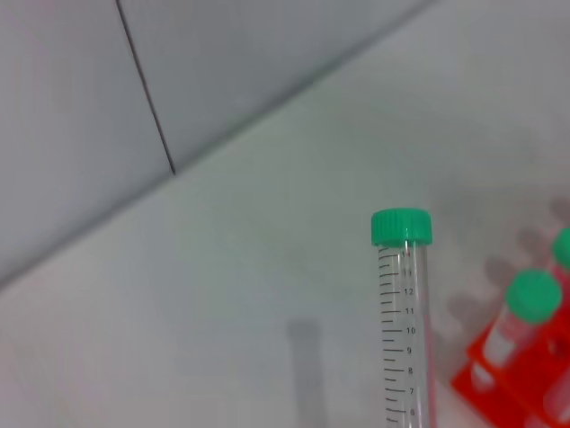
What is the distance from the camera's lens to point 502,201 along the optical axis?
1.339 feet

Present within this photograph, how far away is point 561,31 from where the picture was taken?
51.2cm

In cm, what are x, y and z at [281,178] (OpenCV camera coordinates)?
(-0.2, -2.8, 43.1)

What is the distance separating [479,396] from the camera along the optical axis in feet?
1.05

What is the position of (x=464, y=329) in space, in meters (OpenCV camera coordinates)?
(0.114, 0.074, 0.353)

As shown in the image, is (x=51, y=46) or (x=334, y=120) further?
(x=334, y=120)

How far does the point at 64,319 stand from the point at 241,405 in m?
0.14

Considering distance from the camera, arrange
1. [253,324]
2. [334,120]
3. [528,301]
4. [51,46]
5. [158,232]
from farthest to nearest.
[334,120], [158,232], [253,324], [51,46], [528,301]

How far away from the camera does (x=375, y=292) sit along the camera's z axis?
0.37 meters

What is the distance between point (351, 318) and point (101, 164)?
0.21 metres

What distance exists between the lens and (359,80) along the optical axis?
1.604 feet

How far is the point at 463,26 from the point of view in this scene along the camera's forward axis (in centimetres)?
52.2

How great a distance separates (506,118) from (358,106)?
0.395ft

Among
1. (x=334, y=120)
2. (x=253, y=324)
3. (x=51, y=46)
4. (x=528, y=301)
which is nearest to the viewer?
(x=528, y=301)

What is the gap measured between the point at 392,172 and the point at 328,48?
0.450 feet

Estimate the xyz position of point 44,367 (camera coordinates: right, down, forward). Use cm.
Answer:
(-15.4, 9.8, 35.1)

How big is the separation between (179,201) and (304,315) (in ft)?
0.44

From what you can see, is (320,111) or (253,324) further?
(320,111)

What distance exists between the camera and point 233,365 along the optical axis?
34.6 cm

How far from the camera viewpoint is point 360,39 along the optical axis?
0.51 meters

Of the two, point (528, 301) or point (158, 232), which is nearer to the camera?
point (528, 301)

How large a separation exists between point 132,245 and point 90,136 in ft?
0.27

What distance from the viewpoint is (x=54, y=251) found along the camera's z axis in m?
0.41
